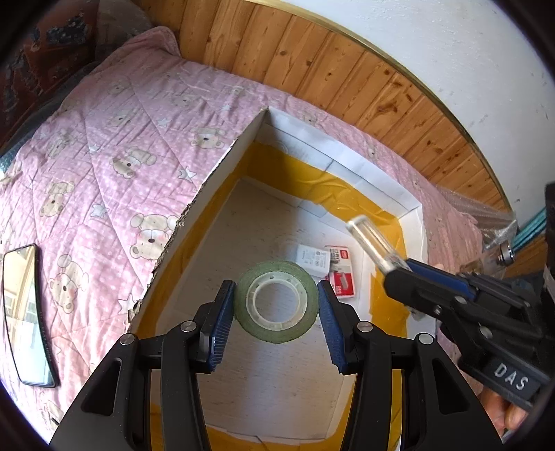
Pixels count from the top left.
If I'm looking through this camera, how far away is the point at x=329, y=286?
11.1 cm

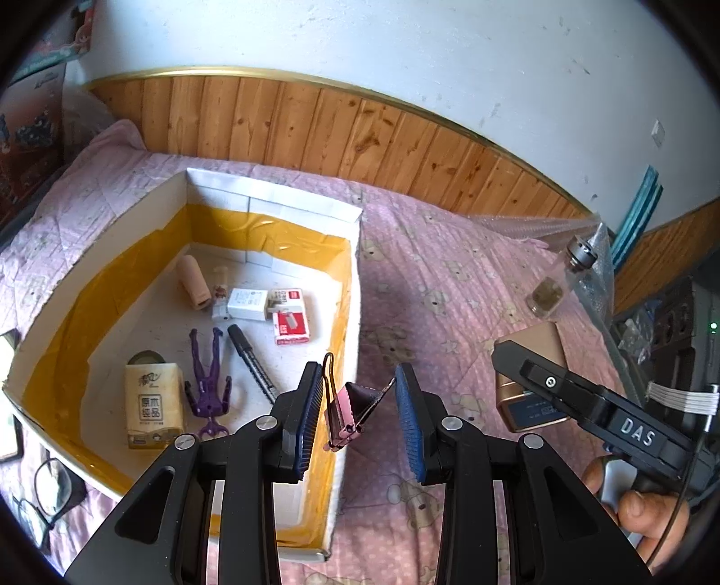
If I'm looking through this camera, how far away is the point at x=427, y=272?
45.8 cm

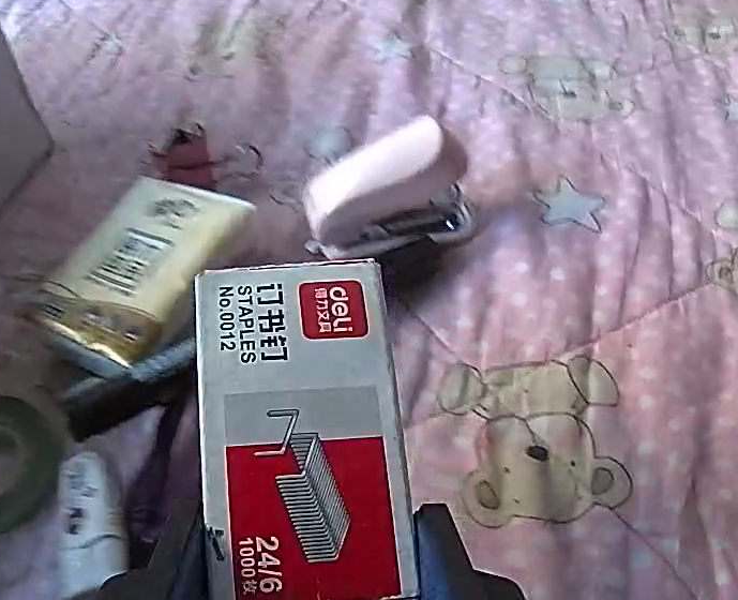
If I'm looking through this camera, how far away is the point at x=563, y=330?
21.2 cm

